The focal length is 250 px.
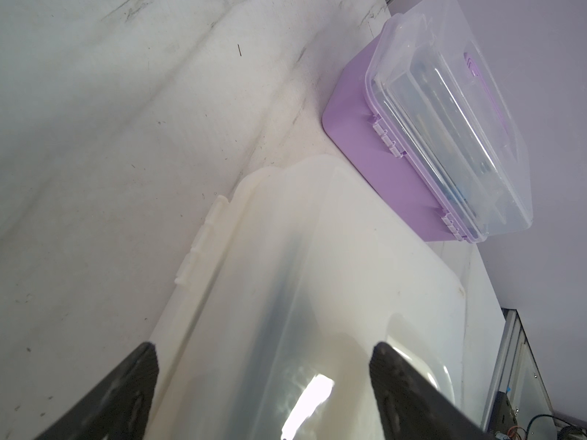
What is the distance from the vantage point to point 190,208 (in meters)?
0.19

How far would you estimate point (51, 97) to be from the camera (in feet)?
0.46

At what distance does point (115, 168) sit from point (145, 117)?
4.5 centimetres

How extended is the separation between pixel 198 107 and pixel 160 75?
0.117ft

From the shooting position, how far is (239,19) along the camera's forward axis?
0.820ft

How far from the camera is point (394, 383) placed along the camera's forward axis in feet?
0.27

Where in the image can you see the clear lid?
(301, 266)

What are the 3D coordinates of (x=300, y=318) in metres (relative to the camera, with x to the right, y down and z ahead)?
(0.003, 0.046, 0.125)

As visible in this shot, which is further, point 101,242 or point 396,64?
point 396,64

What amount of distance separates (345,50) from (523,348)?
28.21 inches

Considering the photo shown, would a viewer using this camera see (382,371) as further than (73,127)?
No

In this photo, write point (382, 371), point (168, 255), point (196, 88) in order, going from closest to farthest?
point (382, 371)
point (168, 255)
point (196, 88)

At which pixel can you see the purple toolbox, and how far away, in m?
(352, 145), 0.304 m

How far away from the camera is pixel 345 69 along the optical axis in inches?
13.32

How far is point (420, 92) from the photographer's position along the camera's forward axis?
255 mm

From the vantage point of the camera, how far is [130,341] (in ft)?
0.49

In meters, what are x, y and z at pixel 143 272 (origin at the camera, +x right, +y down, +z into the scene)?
(-0.104, 0.034, 0.161)

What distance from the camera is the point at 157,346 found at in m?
0.15

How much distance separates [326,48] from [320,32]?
2.2 cm
